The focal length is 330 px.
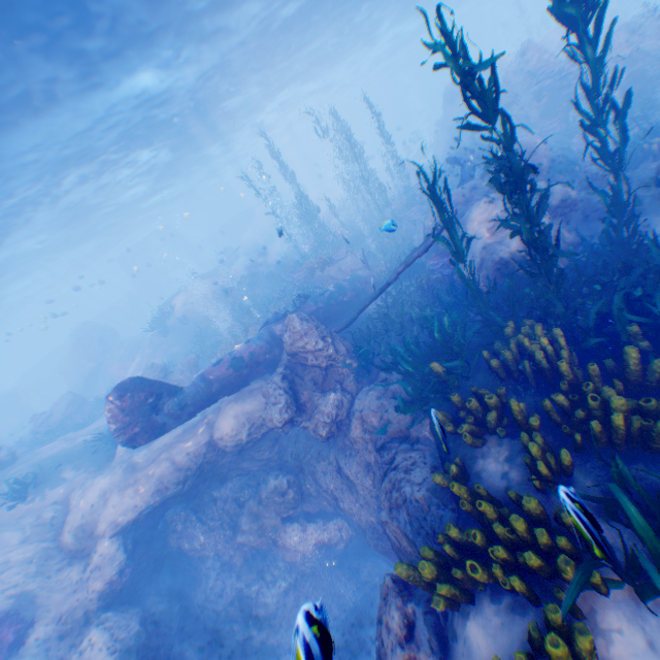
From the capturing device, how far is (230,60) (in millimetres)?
19016

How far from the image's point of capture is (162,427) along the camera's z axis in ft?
31.0

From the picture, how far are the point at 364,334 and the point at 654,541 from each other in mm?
8194

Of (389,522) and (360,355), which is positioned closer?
(389,522)

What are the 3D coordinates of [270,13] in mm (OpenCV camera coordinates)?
(-3074, -16388, 17109)

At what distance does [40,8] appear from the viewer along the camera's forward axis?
9289mm

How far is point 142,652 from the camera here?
758 centimetres

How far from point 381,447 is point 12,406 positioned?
4223cm

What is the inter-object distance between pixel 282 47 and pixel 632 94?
19.9 m

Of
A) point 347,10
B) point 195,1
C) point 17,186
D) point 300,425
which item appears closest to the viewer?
point 300,425

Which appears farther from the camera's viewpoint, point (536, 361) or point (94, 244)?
point (94, 244)

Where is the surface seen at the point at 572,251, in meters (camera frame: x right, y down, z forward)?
(6.11, -1.98, 8.30)

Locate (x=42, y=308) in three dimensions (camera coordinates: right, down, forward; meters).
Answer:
(-55.81, -4.11, 64.12)

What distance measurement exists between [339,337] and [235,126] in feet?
101

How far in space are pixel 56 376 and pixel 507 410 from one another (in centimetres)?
5534

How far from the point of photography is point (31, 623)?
9.05 meters

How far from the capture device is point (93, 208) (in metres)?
28.0

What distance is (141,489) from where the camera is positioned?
10578 millimetres

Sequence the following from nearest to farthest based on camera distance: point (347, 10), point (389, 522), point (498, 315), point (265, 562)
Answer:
point (389, 522)
point (498, 315)
point (265, 562)
point (347, 10)

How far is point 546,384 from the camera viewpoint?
17.6ft

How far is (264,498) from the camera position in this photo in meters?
10.7

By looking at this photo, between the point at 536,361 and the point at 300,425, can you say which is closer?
the point at 536,361

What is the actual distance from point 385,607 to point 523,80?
23.3 metres
